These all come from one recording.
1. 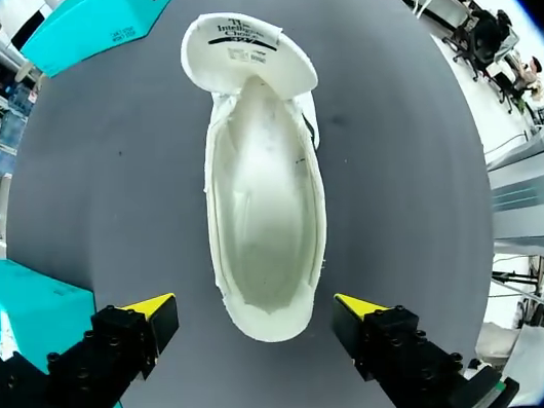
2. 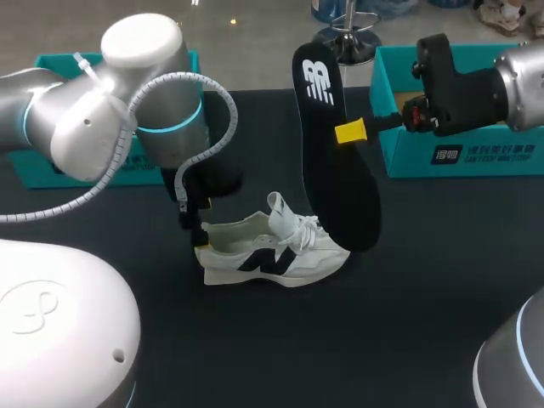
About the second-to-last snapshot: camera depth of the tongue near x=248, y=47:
82 mm
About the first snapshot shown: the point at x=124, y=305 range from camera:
191 mm
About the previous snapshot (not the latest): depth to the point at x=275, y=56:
84 mm
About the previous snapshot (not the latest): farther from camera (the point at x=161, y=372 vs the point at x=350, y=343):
the point at x=161, y=372
